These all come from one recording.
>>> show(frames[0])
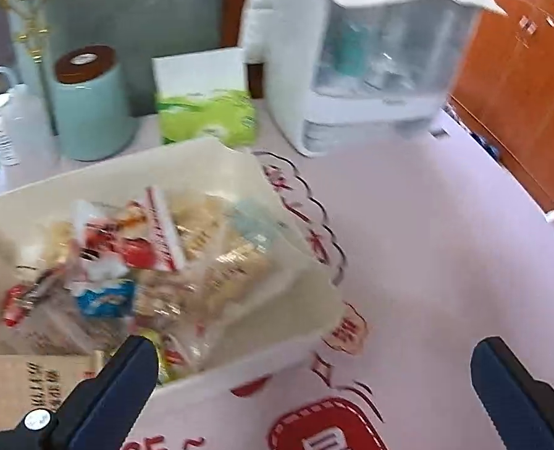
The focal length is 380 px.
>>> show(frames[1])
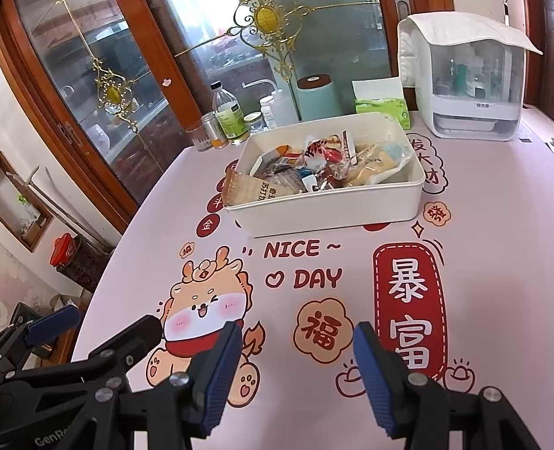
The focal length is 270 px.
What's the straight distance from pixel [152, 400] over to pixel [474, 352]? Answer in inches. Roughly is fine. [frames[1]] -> 13 inches
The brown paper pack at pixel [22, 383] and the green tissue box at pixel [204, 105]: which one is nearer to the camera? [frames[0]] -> The brown paper pack
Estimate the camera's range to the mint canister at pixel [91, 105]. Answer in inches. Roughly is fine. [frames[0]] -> 16 inches
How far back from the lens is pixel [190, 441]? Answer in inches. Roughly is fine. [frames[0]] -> 11 inches
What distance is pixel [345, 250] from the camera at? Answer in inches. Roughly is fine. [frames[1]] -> 15 inches
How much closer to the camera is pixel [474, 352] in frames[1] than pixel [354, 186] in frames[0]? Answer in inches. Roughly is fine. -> 11 inches
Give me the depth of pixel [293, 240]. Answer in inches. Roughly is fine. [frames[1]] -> 17 inches
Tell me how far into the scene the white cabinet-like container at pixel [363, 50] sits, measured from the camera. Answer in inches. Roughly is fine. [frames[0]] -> 17 inches
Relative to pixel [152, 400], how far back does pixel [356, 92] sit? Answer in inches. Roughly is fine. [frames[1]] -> 20 inches
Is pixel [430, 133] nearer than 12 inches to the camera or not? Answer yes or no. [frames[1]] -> No
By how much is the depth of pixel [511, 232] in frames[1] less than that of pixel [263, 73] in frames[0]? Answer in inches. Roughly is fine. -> 9 inches
